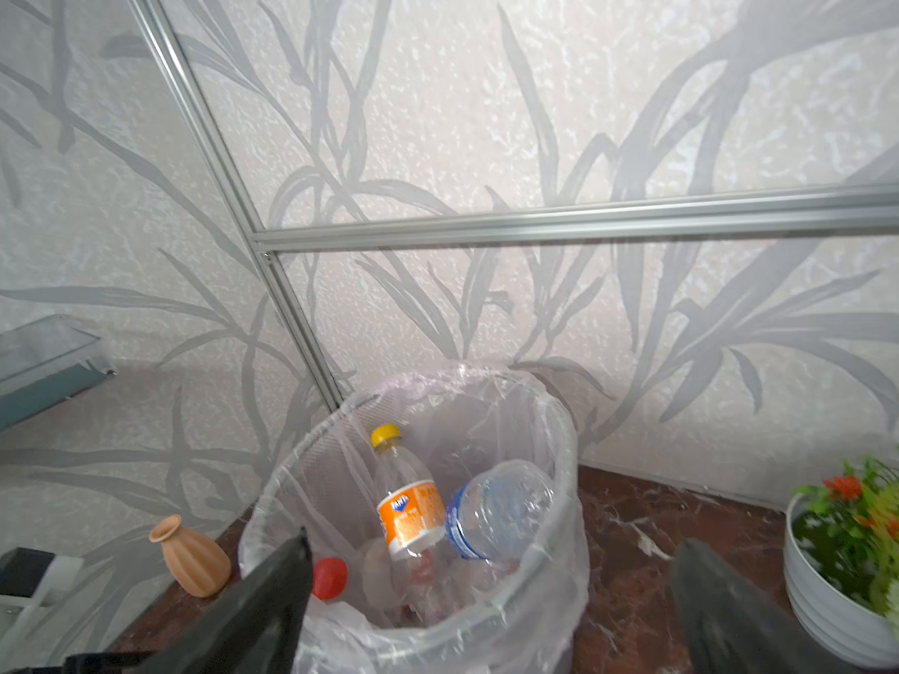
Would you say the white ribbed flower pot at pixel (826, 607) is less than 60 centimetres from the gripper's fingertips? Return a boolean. true
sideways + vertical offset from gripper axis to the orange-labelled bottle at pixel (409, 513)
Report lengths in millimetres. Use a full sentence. The sideways and vertical offset from the gripper's axis to the orange-labelled bottle at pixel (409, 513) is 69 millimetres left and 203 millimetres down.
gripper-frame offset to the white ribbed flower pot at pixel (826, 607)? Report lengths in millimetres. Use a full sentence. Using the gripper's own axes, the move from the fingertips to the white ribbed flower pot at pixel (826, 607) is 311 millimetres right, 270 millimetres down and 140 millimetres forward.
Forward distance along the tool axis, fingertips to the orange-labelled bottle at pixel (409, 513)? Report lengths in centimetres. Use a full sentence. The forward distance from the fingertips along the gripper's axis to the orange-labelled bottle at pixel (409, 513) is 18.4 centimetres.
